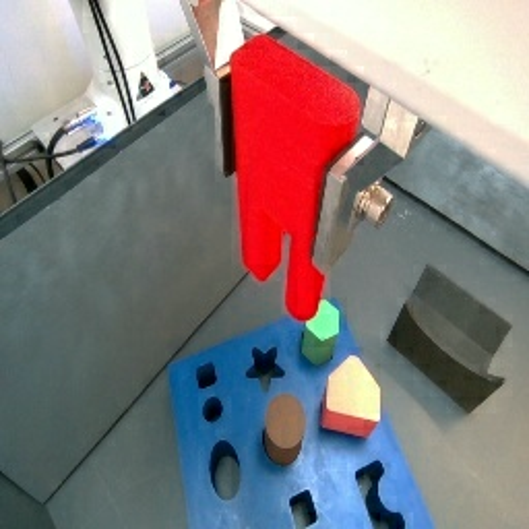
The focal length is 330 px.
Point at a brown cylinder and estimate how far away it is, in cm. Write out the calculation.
Location: (282, 428)
Edge pixels: (266, 427), (303, 431)
Size in the image = sqrt((303 - 266)^2 + (431 - 427)^2) = 37 px
Physical size ≈ 3.6 cm
Distance = focal length * physical size / size in the image = 330 * 3.6 / 37 = 32.1 cm
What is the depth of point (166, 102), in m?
0.488
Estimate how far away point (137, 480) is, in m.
0.383
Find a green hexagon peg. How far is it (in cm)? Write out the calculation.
Location: (319, 331)
Edge pixels: (304, 328), (336, 336)
Size in the image = sqrt((336 - 304)^2 + (336 - 328)^2) = 33 px
Physical size ≈ 3.6 cm
Distance = focal length * physical size / size in the image = 330 * 3.6 / 33 = 36.0 cm
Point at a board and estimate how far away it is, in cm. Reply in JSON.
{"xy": [222, 393], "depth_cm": 37.9}
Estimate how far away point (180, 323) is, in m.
0.455
